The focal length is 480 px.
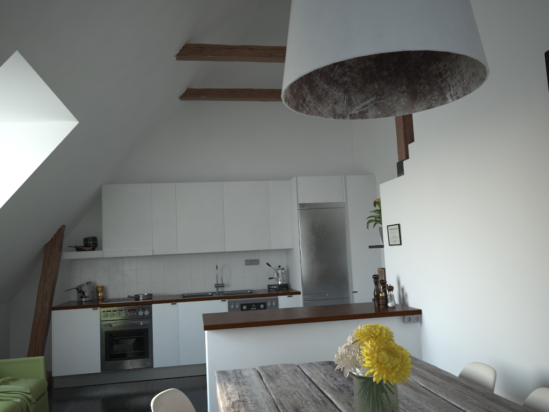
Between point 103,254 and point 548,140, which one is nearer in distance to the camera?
point 548,140

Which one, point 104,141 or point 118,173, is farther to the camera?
point 118,173

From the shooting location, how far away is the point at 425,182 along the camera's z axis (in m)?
3.58

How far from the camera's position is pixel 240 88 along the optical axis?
22.4 ft

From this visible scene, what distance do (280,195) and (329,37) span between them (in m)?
4.90

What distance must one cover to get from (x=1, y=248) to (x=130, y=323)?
1673mm

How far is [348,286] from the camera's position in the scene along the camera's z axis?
599cm

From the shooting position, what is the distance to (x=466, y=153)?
120 inches

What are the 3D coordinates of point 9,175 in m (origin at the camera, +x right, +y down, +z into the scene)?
(-2.16, -0.25, 3.88)

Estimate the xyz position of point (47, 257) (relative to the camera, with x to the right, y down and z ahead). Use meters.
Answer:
(-2.67, 0.61, 5.59)

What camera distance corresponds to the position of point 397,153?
5.56 meters

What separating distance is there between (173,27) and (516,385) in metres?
3.90

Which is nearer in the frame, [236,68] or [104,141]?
[104,141]

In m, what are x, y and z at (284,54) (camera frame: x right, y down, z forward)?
(0.11, -1.63, 5.12)

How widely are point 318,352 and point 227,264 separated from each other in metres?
3.13

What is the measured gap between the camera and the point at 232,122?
22.2 ft

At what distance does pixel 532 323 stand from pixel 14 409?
3420 mm

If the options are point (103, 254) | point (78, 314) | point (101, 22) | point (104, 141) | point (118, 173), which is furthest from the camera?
point (118, 173)

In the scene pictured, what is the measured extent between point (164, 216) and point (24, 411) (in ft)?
9.44

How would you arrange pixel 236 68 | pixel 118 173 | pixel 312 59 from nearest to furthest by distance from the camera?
pixel 312 59 < pixel 118 173 < pixel 236 68

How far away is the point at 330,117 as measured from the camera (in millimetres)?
1971

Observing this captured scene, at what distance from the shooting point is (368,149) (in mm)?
6472

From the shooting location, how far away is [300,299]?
591 cm
